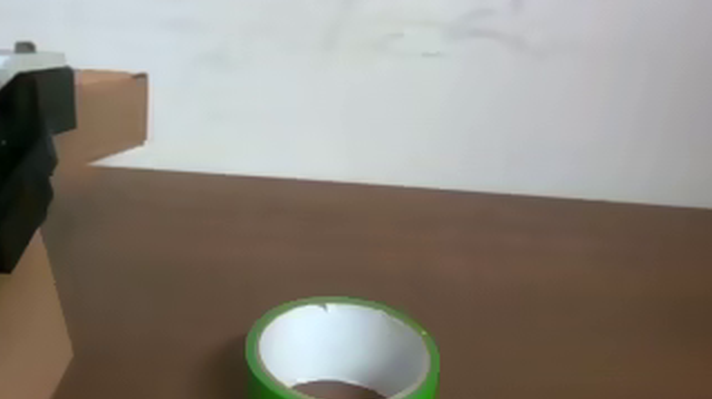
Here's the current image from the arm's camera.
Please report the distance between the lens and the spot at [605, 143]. 63.4cm.
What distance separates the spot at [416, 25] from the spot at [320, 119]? 10.8cm.
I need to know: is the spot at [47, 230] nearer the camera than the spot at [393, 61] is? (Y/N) Y.
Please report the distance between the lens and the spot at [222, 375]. 37.9cm.
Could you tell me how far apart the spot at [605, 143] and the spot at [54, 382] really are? 48.7cm.
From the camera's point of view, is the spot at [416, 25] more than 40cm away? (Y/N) Y.
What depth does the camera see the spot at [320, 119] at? 61.7cm.
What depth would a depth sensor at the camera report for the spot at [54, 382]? 31.8cm.
